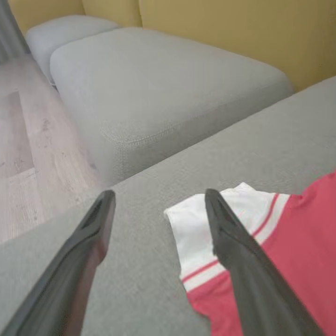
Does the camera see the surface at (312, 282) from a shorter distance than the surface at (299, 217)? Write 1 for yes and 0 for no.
1
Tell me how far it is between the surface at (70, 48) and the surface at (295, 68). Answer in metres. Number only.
0.948
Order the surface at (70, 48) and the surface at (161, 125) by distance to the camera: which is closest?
surface at (161, 125)
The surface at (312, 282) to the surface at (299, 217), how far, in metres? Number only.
0.062
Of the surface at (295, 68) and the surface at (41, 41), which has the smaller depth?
surface at (295, 68)
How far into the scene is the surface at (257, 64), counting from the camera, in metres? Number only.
0.670
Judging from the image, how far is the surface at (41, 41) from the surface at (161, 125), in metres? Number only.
1.481
